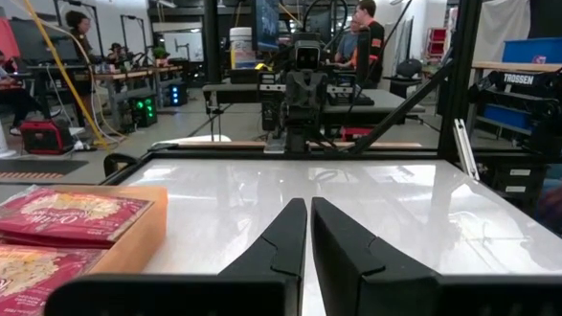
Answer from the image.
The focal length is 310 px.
Give me the depth of the point at (439, 176).
Around 646 mm.
Need depth of the point at (106, 128) from the camera.
Around 4481 mm.
How far is the point at (512, 9) to the point at (78, 118)?
Around 5457 mm.
The point at (512, 9) or the point at (78, 118): which one is farther away from the camera?
The point at (78, 118).
What's the depth to the point at (207, 212)?
Around 512 mm.
Of the point at (223, 82) and the point at (258, 177), which is a longer way from the camera?
The point at (223, 82).
